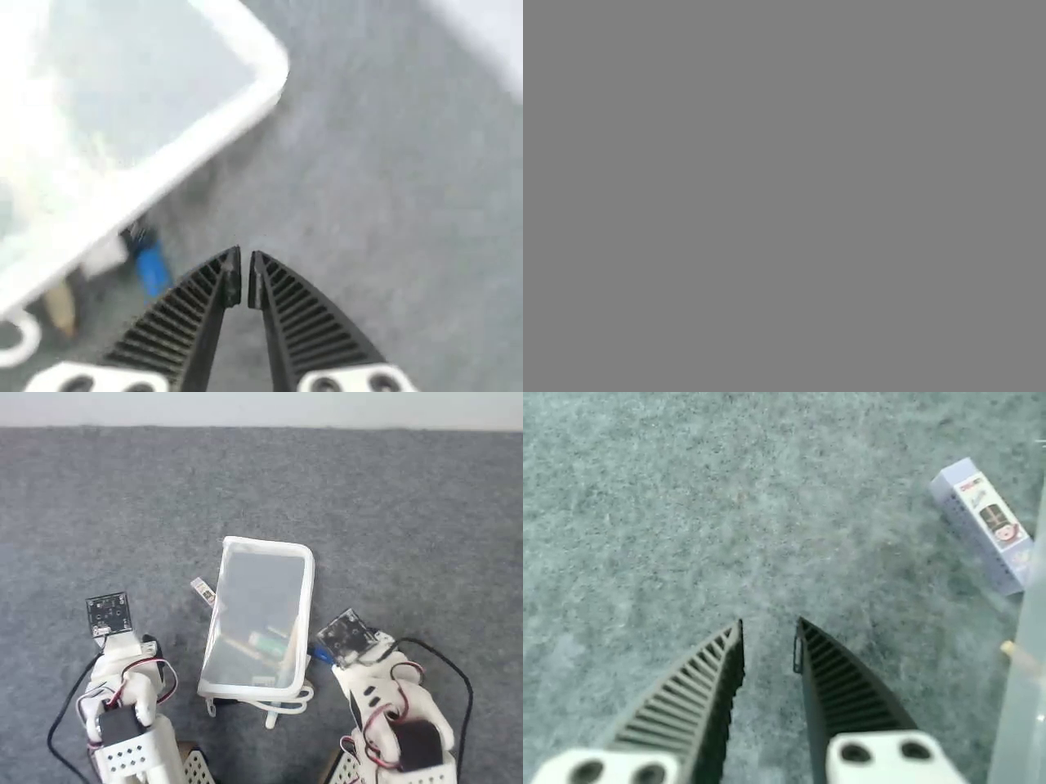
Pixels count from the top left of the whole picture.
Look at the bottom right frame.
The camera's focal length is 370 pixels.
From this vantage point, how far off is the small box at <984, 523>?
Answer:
Its depth is about 16.1 cm.
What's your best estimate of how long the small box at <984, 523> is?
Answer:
I make the small box at <984, 523> about 6.1 cm.
